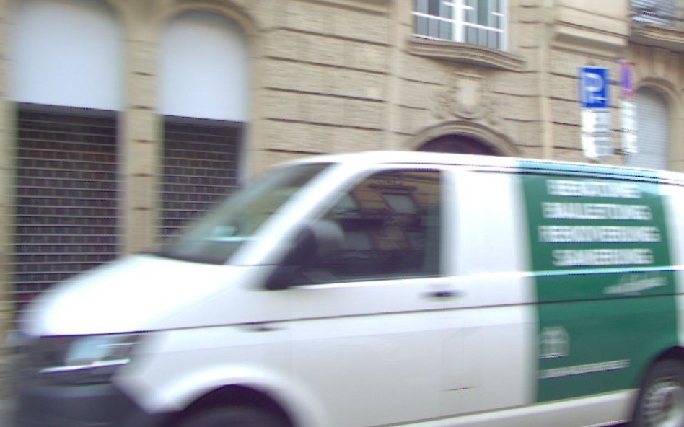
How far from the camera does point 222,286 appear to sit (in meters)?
3.34

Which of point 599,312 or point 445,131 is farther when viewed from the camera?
point 445,131

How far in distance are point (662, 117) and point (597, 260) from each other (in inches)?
286

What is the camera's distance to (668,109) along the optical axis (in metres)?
10.5

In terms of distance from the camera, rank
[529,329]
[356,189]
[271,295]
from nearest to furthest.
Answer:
[271,295], [356,189], [529,329]

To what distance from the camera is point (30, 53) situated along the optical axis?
6.86 metres

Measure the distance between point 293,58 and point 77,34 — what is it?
6.81 feet

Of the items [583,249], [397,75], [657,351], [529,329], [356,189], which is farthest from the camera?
[397,75]

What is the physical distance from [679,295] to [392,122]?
4.29 metres

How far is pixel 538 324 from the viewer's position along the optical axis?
157 inches

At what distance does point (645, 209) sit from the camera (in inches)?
183

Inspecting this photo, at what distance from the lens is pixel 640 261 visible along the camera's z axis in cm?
448

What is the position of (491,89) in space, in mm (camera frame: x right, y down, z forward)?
(1939, -1532, 9013)

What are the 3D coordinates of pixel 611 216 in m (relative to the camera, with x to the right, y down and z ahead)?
(1.76, 0.02, 4.47)

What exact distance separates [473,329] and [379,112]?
4.58m

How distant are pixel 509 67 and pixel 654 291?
17.1 feet

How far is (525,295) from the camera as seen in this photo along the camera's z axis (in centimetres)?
405

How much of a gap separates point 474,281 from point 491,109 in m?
5.47

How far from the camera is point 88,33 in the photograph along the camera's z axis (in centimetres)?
711

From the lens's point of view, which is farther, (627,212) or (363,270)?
(627,212)

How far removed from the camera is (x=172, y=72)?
7417 millimetres

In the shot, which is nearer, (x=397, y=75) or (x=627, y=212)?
(x=627, y=212)

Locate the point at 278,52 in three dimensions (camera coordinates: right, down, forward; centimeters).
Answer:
(-64, -164, 765)
